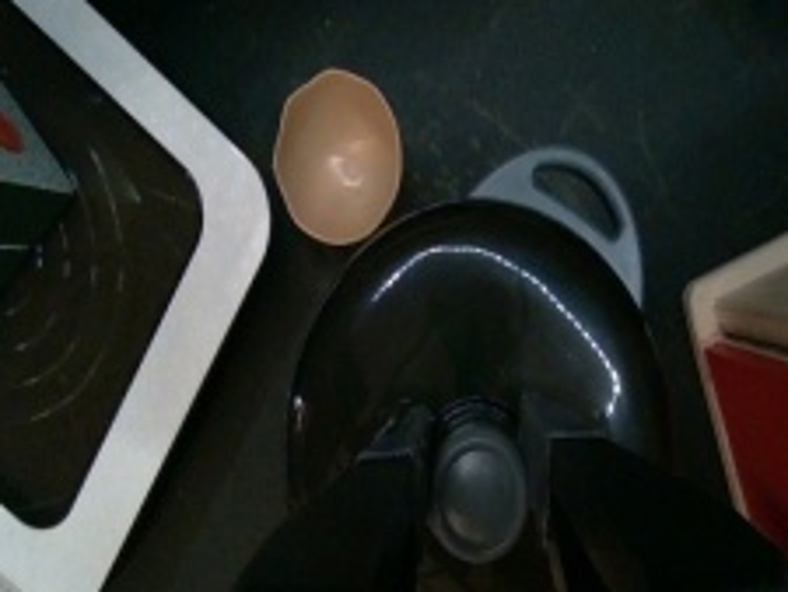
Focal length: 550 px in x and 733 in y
Do you know how wide the small brown bowl is? In m, please. Answer: 0.044
What's the z-distance of the small brown bowl from the camera? In m, please. Answer: 0.198
